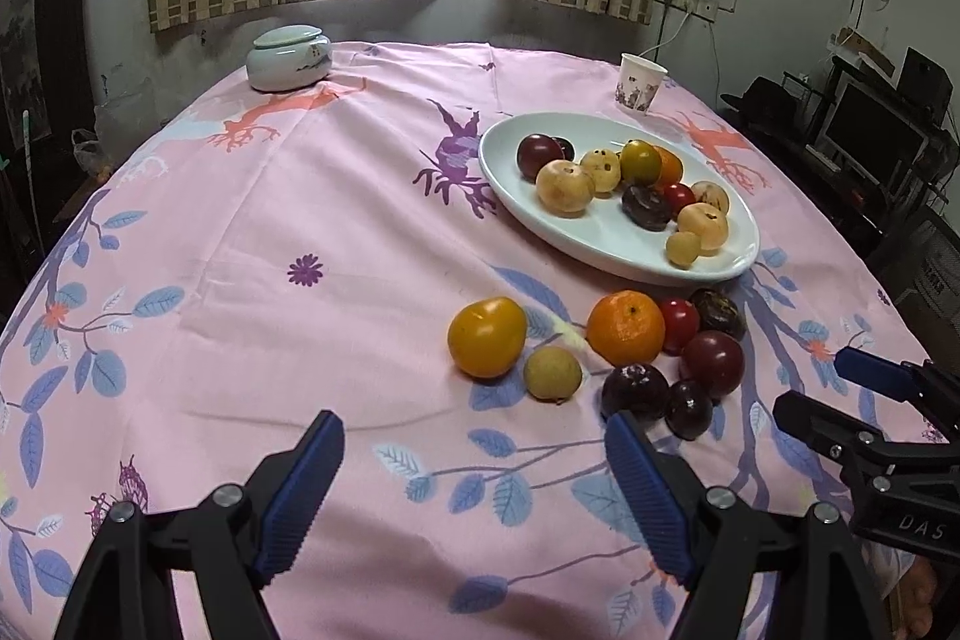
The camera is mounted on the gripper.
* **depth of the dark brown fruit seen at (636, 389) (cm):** 17.8
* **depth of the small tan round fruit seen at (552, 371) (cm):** 19.2
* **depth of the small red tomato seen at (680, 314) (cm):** 21.9
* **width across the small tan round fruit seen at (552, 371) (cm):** 3.0
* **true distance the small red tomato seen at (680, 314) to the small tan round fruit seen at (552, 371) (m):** 0.092
